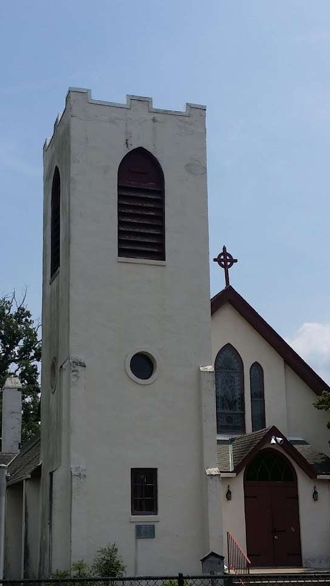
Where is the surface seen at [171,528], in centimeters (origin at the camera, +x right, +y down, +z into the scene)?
(14, 537, 1919)

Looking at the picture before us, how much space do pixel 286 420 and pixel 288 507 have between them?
3.12 m

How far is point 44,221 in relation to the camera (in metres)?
23.5

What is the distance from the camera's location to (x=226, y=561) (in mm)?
20829

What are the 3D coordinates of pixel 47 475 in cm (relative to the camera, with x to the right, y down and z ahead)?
(-287, 449, 2056)

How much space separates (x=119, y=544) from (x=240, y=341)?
821 cm

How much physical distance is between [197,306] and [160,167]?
3641mm

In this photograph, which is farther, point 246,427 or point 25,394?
point 25,394

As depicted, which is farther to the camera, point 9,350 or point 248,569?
point 9,350

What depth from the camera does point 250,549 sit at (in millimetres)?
21635

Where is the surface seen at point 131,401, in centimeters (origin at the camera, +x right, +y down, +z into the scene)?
(-78, 253, 1960)

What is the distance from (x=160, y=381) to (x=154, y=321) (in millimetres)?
1460

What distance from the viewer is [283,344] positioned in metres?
25.1

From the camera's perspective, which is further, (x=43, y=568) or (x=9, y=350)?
(x=9, y=350)

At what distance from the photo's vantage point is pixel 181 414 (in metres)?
19.9

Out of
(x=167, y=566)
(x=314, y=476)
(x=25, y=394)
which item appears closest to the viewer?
(x=167, y=566)

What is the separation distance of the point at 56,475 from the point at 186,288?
5.53 meters

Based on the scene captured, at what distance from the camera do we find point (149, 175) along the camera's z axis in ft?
69.8

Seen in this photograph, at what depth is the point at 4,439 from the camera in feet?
108

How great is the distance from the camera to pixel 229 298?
2508 centimetres

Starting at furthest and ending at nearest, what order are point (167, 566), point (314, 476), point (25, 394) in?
point (25, 394), point (314, 476), point (167, 566)

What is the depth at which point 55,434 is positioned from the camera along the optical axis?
20.3 meters

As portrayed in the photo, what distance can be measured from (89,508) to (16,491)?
26.2 ft
